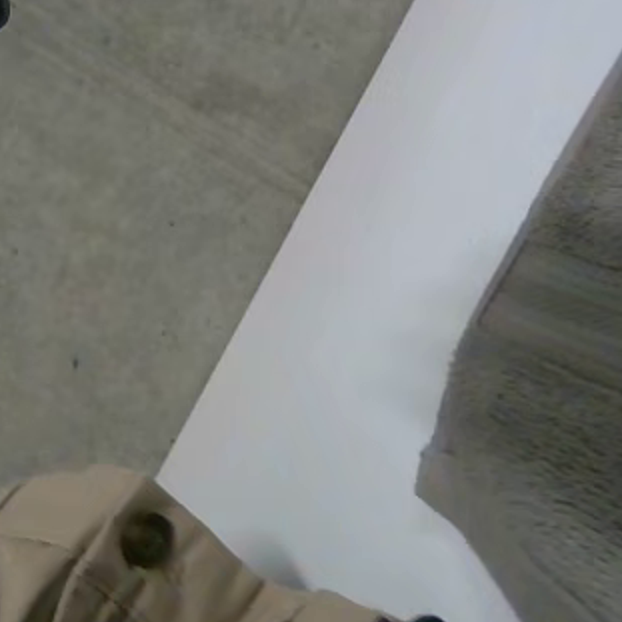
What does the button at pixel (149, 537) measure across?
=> Roughly 1.9 cm.
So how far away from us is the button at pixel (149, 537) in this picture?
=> Roughly 26.8 cm.
